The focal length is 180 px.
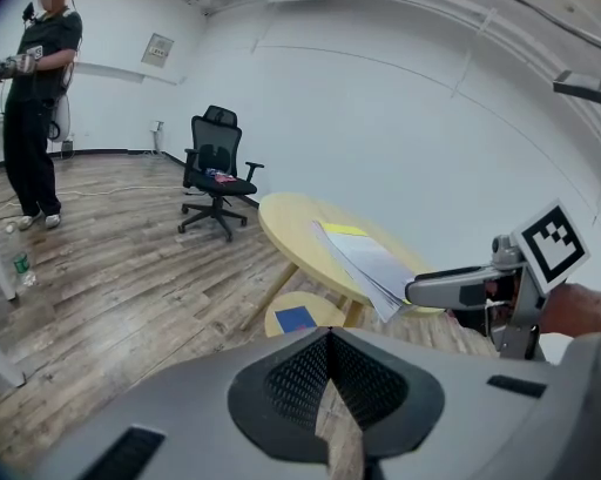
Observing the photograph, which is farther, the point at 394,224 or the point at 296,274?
the point at 394,224

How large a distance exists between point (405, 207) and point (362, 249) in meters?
1.55

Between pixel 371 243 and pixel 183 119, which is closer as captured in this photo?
pixel 371 243

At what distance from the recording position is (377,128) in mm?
1485

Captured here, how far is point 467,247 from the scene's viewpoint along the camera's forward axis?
133.8cm

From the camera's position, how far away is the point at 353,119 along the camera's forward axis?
155.9cm

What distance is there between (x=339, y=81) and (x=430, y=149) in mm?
1196

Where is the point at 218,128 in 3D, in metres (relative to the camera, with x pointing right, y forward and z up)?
(-0.831, 1.551, 1.092)

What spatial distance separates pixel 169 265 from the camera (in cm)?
103.4

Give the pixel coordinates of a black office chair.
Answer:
(218,171)

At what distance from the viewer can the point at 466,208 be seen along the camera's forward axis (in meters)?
1.27

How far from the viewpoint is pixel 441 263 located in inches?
59.18

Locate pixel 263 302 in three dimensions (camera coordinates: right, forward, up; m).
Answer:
(-0.159, 0.721, -0.259)

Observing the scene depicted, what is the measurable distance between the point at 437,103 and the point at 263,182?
2.13 meters

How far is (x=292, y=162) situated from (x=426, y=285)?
2.06 meters

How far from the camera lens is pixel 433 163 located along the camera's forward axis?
1.33 m

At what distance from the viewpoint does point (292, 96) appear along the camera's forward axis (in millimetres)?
1766
